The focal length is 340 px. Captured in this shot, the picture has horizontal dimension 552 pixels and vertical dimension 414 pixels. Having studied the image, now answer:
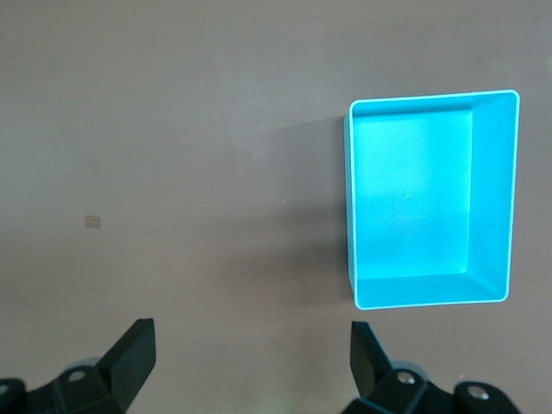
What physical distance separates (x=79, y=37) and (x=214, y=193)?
0.343 m

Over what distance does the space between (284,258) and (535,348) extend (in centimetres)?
50.2

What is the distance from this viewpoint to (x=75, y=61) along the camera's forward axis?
22.10 inches

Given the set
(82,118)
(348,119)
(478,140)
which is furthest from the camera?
(82,118)

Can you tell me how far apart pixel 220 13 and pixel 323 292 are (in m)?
0.513

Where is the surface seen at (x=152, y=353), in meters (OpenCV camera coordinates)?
(-0.057, 0.065, 0.149)

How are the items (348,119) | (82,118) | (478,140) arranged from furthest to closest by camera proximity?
(82,118)
(478,140)
(348,119)

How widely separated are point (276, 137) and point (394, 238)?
273 millimetres

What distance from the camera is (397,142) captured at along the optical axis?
1.850 ft

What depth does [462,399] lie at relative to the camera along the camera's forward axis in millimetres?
94

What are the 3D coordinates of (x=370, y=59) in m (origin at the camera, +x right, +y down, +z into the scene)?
(0.152, -0.244, 0.546)

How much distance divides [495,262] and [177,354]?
58.8cm

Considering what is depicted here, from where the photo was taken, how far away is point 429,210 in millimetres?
579

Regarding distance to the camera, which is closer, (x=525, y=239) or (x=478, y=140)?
(x=478, y=140)

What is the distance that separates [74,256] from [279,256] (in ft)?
1.257

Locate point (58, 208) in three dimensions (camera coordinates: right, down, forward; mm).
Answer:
(-403, 0, 606)

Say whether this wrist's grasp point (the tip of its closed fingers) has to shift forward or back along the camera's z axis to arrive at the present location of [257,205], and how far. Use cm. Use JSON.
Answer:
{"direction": "forward", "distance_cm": 43.0}

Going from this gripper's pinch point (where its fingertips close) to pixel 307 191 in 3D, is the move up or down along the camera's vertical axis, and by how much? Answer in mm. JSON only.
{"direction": "up", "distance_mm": 89}

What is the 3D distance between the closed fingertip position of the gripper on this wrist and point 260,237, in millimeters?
440

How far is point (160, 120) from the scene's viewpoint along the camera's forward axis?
57.3 cm

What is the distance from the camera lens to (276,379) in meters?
0.651

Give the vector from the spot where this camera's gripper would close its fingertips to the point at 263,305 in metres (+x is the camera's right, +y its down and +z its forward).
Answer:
(-0.017, 0.123, 0.462)

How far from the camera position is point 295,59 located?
54.9 centimetres

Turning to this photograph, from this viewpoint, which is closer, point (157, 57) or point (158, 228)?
point (157, 57)

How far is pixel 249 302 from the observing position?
625 mm

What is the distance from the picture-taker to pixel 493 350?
0.625m
